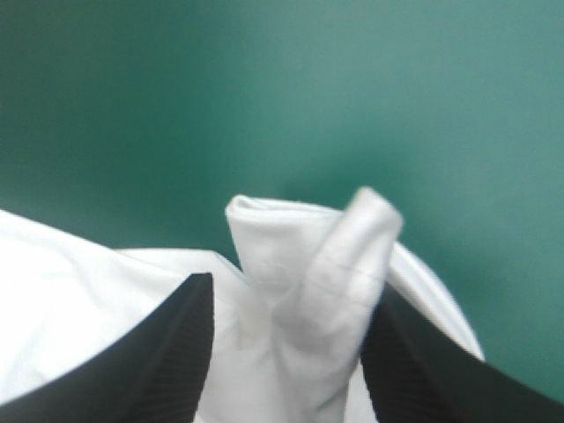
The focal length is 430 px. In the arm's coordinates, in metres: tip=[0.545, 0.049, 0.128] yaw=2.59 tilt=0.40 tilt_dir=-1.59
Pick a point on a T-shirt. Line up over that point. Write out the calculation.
T-shirt: pixel (300, 239)
Spot straight below the gripper: (285, 305)
Gap right in the picture ≈ 0.002 m
Gap up in the picture ≈ 0.016 m
Picture right, in the arm's axes = (cos(yaw), sin(yaw)) = (cos(2.59), sin(2.59)) = (-0.852, 0.524)
Picture up, in the arm's axes = (-sin(yaw), cos(yaw)) = (-0.524, -0.852)
Move = gap right × picture right + gap up × picture up = 0.002 × (-0.852, 0.524) + 0.016 × (-0.524, -0.852) = (-0.010, -0.013) m
Goal = tip + move = (0.545, 0.049) + (-0.010, -0.013) = (0.535, 0.036) m
Distance to move = √((-0.010)² + (-0.013)²) = 0.016 m
Lined up before the move (within 0.02 m)? 0.016 < 0.02, so yes
